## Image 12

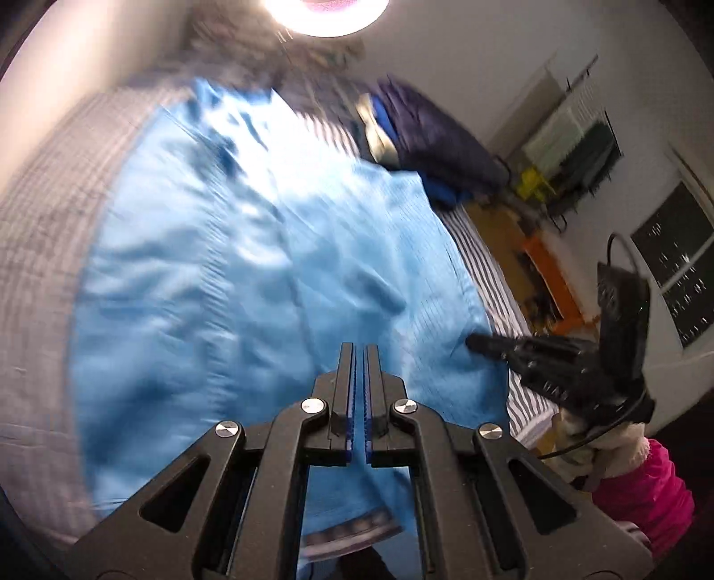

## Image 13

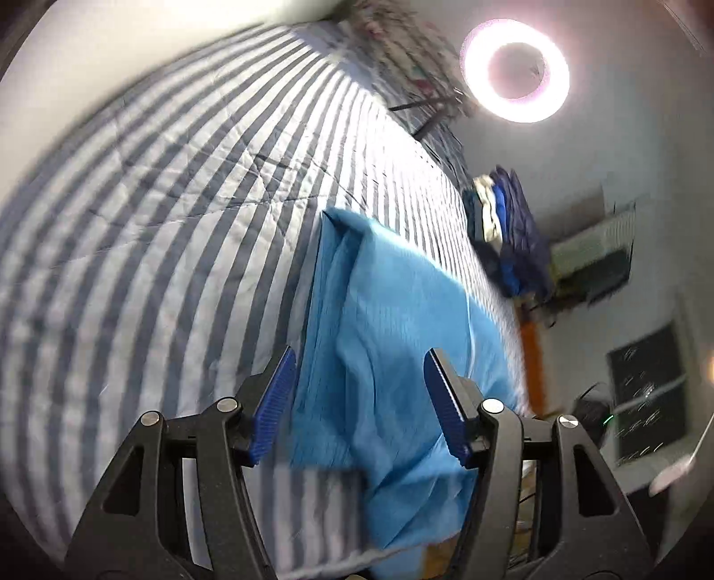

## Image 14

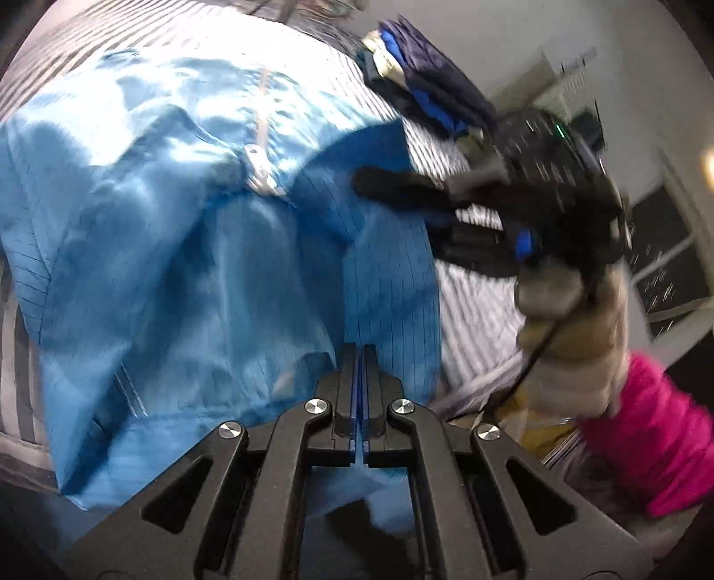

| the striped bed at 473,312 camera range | 28 centimetres |
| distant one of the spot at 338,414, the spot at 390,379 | the spot at 390,379 |
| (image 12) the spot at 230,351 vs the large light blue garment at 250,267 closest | the spot at 230,351 |
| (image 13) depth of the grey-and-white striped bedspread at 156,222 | 13 centimetres |
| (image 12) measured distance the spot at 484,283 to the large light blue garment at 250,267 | 43 centimetres |
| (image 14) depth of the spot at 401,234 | 14 centimetres |
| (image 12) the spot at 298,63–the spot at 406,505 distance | 140 centimetres |
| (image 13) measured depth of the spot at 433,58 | 86 centimetres |
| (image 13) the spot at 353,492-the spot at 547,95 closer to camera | the spot at 353,492 |
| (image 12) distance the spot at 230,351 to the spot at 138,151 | 32 centimetres |
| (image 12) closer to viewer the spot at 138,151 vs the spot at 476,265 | the spot at 138,151 |
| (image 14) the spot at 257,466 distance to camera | 7 centimetres |
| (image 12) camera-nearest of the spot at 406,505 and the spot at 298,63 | the spot at 406,505 |
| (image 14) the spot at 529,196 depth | 10 centimetres |
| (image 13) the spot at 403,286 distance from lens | 23 centimetres |
